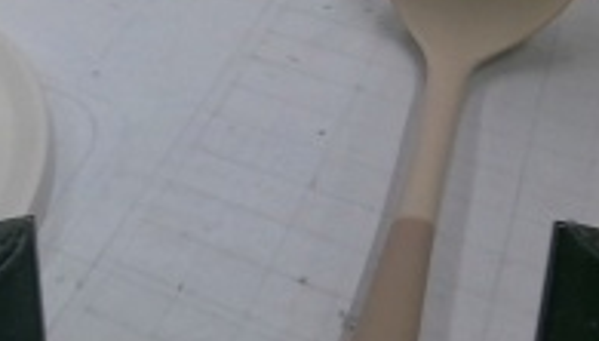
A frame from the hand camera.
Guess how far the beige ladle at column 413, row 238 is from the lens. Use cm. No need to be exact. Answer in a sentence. The camera is separated from the beige ladle at column 413, row 238 by 22 cm.
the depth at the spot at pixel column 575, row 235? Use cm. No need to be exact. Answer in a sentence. The camera is separated from the spot at pixel column 575, row 235 by 10 cm.
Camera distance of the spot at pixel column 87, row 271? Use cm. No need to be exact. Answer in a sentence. The depth of the spot at pixel column 87, row 271 is 22 cm.
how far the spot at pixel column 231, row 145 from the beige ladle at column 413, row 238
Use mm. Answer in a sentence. The distance separating the spot at pixel column 231, row 145 and the beige ladle at column 413, row 238 is roughly 82 mm.
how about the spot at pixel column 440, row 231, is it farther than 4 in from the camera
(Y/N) Y
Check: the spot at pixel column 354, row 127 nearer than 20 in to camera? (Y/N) Y
